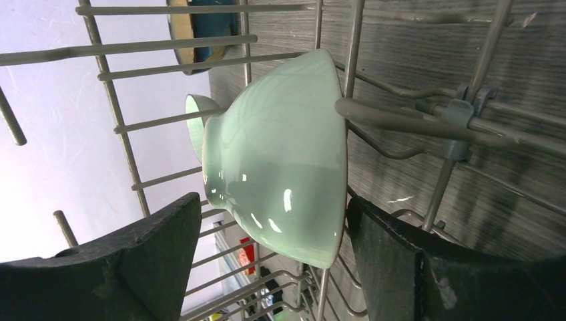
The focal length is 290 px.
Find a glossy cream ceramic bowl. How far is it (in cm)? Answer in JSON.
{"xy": [273, 144], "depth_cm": 11.9}
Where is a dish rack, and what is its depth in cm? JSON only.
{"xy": [472, 93], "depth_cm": 11.0}
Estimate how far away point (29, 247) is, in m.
0.568
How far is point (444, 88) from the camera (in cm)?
15.9
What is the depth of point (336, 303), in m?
0.318
